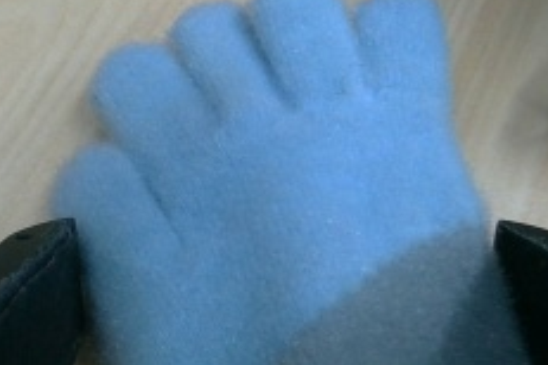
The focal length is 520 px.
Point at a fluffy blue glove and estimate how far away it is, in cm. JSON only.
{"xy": [274, 183], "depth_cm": 8.5}
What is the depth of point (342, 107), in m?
0.090
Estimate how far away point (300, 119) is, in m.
0.089
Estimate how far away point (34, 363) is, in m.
0.074
